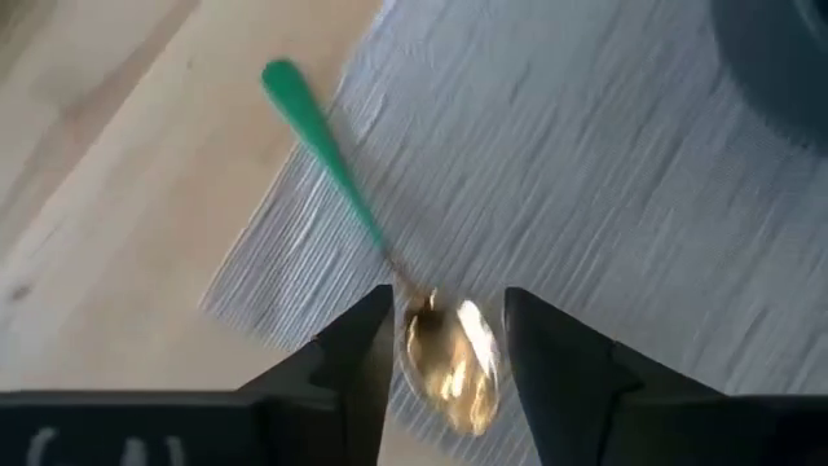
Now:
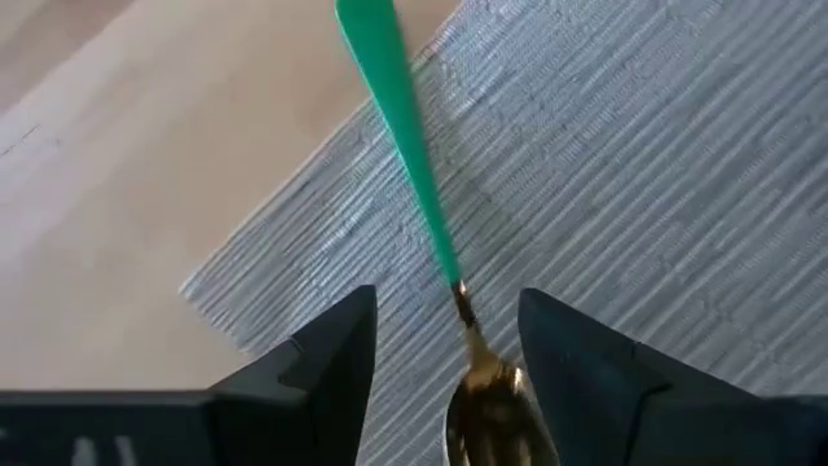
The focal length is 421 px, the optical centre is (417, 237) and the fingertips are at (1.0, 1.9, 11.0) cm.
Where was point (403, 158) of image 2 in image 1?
[331, 174]
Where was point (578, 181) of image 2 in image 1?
[448, 164]
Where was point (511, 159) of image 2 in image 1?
[402, 158]
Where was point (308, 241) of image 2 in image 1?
[281, 246]
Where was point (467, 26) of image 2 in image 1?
[353, 74]
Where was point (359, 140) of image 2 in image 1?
[299, 169]
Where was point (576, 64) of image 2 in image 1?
[431, 85]
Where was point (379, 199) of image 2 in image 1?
[323, 205]
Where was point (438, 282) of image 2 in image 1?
[374, 250]
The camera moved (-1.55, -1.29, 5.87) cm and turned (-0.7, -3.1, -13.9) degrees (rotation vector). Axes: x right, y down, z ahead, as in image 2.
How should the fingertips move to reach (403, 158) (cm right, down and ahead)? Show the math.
Match in image 1: (331, 174)
Lens distortion: small
Without the rotation = (331, 174) rotated by (0.7, 3.1, 13.9) degrees = (372, 153)
Parallax in x = 372 - 403 = -31 px
Pixels from centre = 372 - 417 = -45 px
Depth = (focal length · move right - pixels from centre · move ahead) / parallax = (421 · (-1.55) - (-45) · 5.87) / (-31) = (-652.55 - (-264.15)) / (-31) = -388.4 / (-31) = 12.5 cm
Right of the camera = (x - centre x) · depth / focal length = (403 - 417) · 12.5 / 421 = -0.4 cm
Down from the camera = (y - centre y) · depth / focal length = (158 - 237) · 12.5 / 421 = -2.3 cm
Offset = (right, down, depth) - fingertips = (-0.4, -2.3, 12.5) - (1.0, 1.9, 11.0) = (-1.4, -4.2, 1.5) cm
If I closed now, would that point be between the fingertips? no
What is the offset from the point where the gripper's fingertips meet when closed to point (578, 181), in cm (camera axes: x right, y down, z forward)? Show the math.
Match in image 1: (448, 164)
Lens distortion: small
Without the rotation = (448, 164) rotated by (0.7, 3.1, 13.9) degrees = (488, 171)
Parallax in x = 488 - 578 = -90 px
Pixels from centre = 488 - 417 = 71 px
Depth = (focal length · move right - pixels from centre · move ahead) / parallax = (421 · (-1.55) - 71 · 5.87) / (-90) = (-652.55 - 416.77) / (-90) = -1069.32 / (-90) = 11.9 cm
Right of the camera = (x - centre x) · depth / focal length = (578 - 417) · 11.9 / 421 = 4.6 cm
Down from the camera = (y - centre y) · depth / focal length = (181 - 237) · 11.9 / 421 = -1.6 cm
Offset = (right, down, depth) - fingertips = (4.6, -1.6, 11.9) - (1.0, 1.9, 11.0) = (3.6, -3.5, 0.9) cm
If I closed now, would that point be between the fingertips? no
